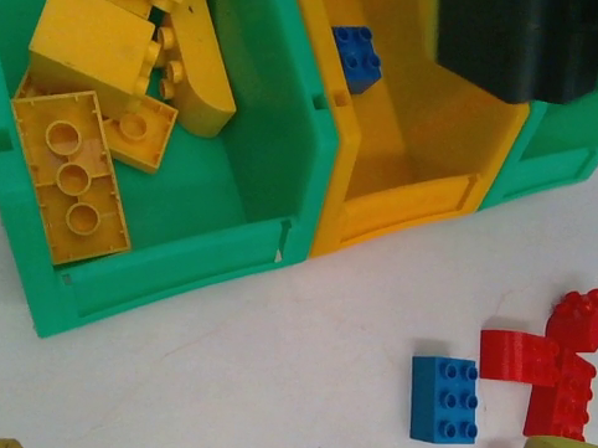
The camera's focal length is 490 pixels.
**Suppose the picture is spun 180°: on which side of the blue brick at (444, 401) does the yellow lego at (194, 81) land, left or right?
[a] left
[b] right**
[b] right

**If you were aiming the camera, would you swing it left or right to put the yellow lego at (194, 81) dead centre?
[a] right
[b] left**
[b] left

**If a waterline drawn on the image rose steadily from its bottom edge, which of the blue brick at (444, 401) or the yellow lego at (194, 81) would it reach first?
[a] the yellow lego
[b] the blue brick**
[b] the blue brick

